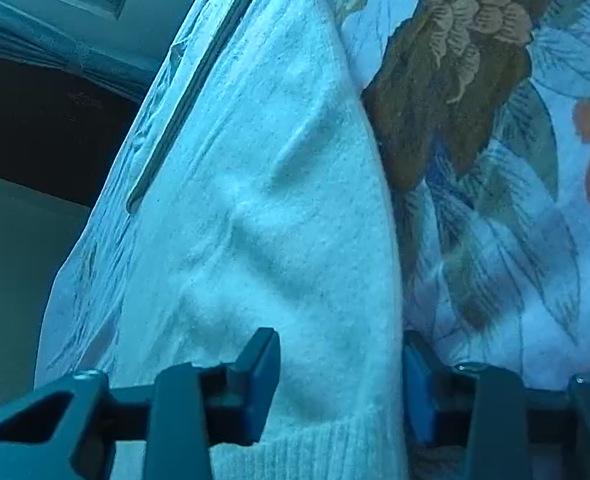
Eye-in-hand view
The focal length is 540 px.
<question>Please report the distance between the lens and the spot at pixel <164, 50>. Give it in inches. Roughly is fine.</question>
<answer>Approximately 91 in.</answer>
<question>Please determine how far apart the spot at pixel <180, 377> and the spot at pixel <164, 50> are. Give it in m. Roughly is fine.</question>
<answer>Looks like 2.46 m.</answer>
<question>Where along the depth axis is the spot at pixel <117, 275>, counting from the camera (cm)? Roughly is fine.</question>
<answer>Close to 67 cm.</answer>
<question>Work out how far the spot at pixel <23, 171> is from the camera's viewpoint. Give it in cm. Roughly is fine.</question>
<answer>About 283 cm.</answer>
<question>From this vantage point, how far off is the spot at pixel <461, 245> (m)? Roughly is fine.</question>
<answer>It's roughly 0.15 m from the lens.</answer>
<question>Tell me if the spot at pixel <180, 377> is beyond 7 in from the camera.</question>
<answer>No</answer>
